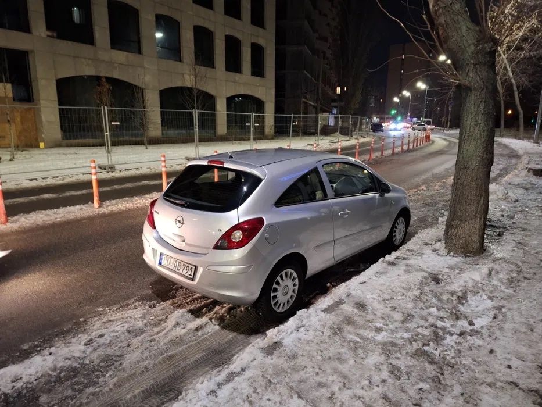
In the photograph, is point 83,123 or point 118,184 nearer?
point 118,184

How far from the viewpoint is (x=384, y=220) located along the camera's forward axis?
520 cm

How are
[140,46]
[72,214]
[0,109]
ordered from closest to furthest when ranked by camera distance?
[72,214] → [0,109] → [140,46]

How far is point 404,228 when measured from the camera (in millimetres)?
5848

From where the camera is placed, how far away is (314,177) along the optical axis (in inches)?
165

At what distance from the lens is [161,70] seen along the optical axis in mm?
26391

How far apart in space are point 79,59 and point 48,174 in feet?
39.8

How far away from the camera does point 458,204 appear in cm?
506

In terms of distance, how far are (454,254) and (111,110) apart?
21243 millimetres

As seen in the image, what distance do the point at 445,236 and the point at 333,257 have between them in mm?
2000

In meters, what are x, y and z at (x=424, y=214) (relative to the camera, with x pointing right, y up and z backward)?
(3.32, -0.25, -7.89)

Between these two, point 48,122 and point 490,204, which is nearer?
point 490,204

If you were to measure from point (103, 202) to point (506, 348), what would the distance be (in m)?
8.61

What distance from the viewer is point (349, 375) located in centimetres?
262

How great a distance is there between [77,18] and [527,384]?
2734cm

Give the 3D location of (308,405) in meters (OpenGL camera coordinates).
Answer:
(0.24, -1.30, -2.34)

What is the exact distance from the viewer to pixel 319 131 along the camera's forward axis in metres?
29.1

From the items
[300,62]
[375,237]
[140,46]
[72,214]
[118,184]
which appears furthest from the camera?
[300,62]

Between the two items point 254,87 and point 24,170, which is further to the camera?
point 254,87

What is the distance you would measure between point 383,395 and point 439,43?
181 inches

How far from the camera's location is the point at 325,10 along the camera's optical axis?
59656 millimetres

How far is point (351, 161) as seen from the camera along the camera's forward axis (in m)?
4.99

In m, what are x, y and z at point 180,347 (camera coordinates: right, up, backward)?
(-0.81, -1.29, -3.26)
